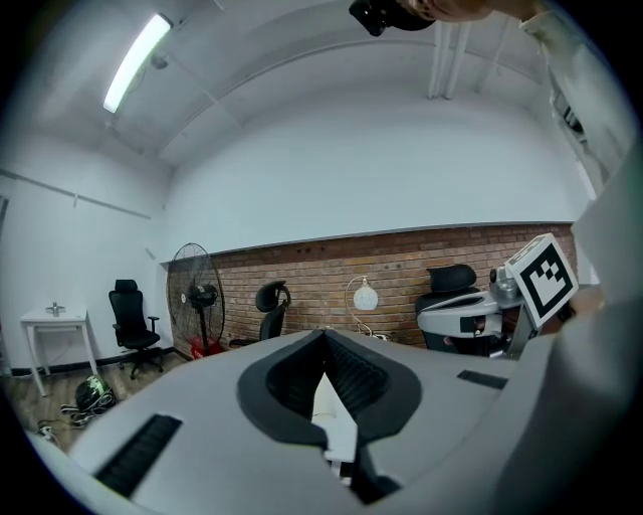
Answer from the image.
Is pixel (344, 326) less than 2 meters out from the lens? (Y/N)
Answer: Y
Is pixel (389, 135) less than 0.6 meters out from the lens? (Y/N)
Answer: N
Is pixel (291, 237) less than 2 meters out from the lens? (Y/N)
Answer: Y
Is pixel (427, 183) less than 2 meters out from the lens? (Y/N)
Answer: Y
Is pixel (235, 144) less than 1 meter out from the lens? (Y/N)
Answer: N
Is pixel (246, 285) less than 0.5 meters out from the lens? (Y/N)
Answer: N
